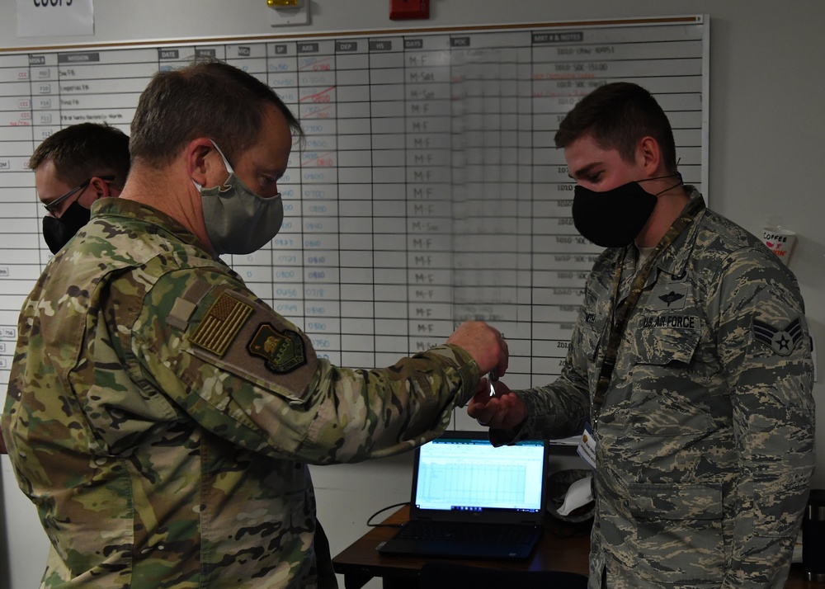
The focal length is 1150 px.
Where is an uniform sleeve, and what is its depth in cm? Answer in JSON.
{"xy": [285, 377], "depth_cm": 143.5}
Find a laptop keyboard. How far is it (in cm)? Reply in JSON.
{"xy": [467, 532], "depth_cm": 236.9}
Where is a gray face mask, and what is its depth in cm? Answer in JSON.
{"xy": [238, 214], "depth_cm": 158.5}
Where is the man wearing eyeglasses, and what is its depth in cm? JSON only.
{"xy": [77, 176], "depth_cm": 215.4}
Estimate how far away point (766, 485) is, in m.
1.677
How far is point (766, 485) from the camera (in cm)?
167.7
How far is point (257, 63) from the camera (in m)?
2.608
